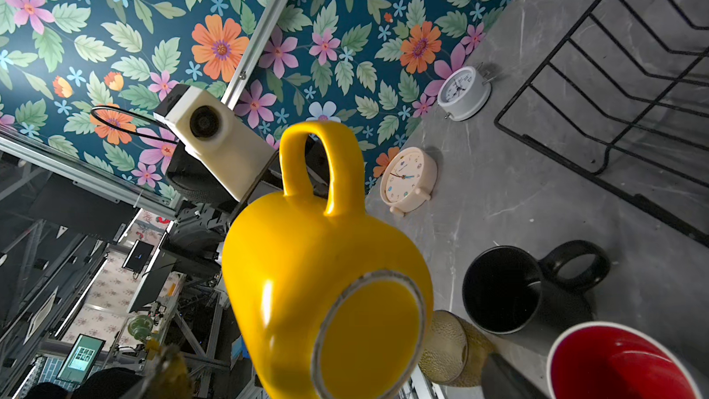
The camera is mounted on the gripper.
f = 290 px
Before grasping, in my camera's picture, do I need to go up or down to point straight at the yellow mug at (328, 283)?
up
